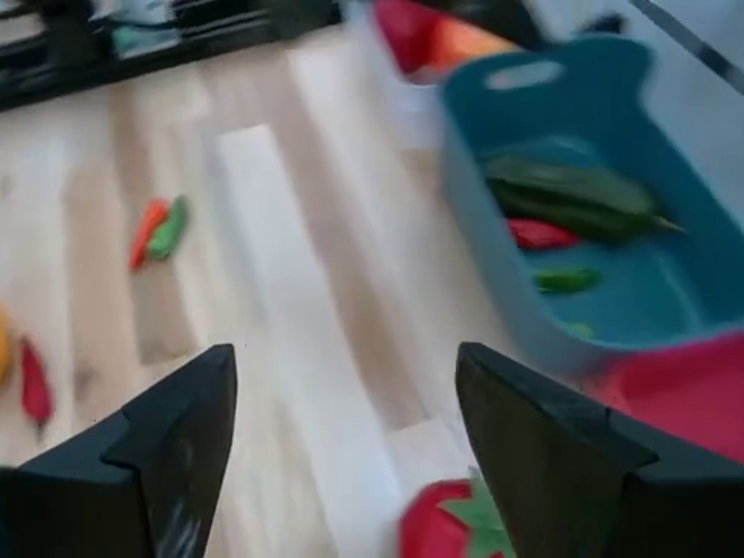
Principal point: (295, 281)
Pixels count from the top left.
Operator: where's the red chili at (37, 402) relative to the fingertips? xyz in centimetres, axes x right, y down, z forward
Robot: -17.2, 5.5, 19.7
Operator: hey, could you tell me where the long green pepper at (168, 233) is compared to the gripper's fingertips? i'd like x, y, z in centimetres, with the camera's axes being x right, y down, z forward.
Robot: -10.6, -5.3, 25.0
